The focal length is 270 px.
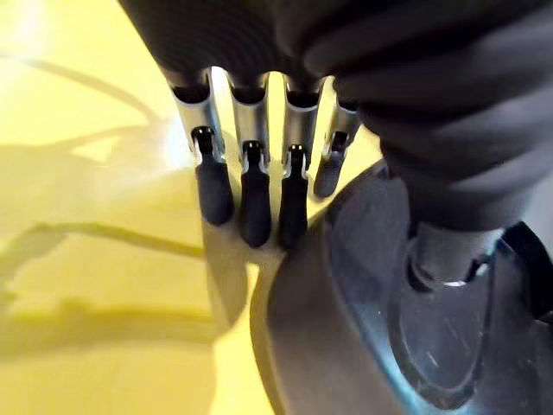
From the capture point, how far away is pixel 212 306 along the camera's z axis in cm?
12.2

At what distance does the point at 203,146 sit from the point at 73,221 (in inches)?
2.46

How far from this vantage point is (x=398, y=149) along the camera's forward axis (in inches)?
2.60

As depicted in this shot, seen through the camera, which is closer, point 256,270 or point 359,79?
point 359,79

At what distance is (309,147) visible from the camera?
0.440ft

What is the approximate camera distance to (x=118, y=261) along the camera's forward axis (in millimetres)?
115

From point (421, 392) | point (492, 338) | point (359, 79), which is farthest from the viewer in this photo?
point (492, 338)

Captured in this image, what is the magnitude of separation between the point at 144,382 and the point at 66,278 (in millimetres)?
50

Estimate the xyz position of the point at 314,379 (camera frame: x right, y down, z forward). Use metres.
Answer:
(0.010, 0.048, 0.083)

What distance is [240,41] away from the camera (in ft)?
0.209

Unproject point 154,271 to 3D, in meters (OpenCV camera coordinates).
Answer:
(-0.056, 0.021, 0.118)

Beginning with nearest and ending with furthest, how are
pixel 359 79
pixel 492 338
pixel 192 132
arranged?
pixel 359 79
pixel 192 132
pixel 492 338

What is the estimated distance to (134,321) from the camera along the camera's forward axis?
10.8cm

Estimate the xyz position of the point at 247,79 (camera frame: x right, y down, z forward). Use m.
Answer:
(-0.011, -0.044, 0.083)

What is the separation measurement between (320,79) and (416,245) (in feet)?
0.210

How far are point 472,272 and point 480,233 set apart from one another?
0.69 inches

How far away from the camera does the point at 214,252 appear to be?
0.133m

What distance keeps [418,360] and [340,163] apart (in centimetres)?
10.6

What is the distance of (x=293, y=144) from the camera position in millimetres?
130

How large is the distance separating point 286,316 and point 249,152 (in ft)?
0.246

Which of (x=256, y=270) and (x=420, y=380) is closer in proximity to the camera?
(x=420, y=380)

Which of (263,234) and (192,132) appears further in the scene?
(263,234)

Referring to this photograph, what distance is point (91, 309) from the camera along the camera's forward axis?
10.4 cm
